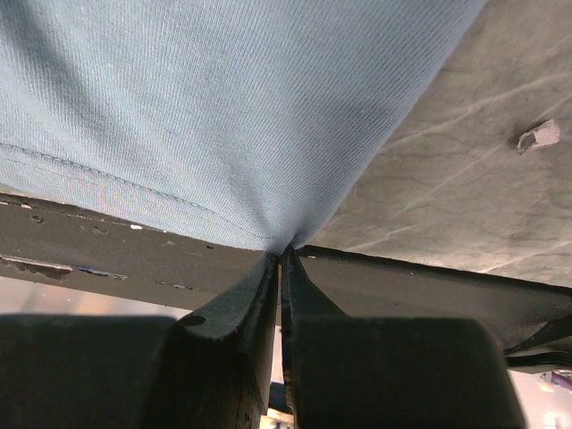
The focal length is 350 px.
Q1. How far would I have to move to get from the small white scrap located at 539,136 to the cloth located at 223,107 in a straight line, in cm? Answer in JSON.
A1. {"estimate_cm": 7.2}

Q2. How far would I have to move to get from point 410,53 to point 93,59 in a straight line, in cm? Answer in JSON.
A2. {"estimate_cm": 6.9}

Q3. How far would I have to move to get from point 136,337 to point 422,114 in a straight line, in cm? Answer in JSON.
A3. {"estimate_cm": 7.2}

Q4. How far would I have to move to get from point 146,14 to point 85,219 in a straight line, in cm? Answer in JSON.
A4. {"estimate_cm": 12.1}

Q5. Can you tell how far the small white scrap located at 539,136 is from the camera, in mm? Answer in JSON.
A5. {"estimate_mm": 77}

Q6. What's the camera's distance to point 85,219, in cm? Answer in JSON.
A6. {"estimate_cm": 16.0}

